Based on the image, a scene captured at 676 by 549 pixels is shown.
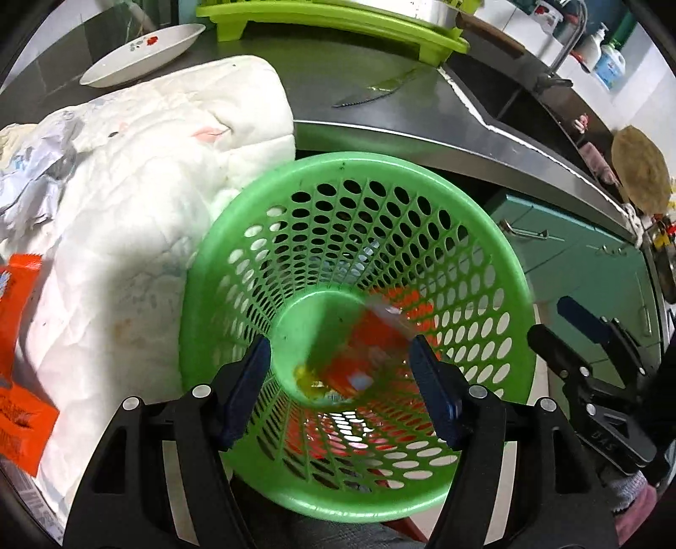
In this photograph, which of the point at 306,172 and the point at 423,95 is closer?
the point at 306,172

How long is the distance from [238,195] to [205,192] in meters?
0.03

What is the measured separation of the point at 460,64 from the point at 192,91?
2.150 feet

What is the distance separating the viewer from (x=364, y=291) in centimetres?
39.9

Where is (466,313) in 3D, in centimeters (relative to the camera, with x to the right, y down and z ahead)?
(14.0, 4.4, 26.2)

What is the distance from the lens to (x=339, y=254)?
31.7cm

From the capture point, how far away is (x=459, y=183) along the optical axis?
0.831ft

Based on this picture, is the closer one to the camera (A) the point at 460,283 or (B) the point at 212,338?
(B) the point at 212,338

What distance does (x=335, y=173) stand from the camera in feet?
0.64

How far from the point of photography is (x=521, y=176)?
0.742ft

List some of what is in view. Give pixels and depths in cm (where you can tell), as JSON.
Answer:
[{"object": "blurred orange wrapper", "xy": [363, 351]}, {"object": "white dish", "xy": [143, 55]}, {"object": "green perforated basket", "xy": [499, 296], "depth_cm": 21.7}, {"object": "white cloth", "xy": [139, 210], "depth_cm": 10.4}, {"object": "orange packet", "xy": [23, 425]}, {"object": "steel counter", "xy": [380, 101], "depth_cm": 20.2}]

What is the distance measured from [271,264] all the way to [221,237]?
0.10 meters

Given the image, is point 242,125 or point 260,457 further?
point 242,125

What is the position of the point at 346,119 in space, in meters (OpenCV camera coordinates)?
(0.005, -0.122, 0.181)

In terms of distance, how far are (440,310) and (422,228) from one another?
0.328ft

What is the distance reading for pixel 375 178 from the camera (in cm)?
20.9

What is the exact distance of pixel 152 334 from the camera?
0.09 metres

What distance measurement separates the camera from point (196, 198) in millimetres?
134
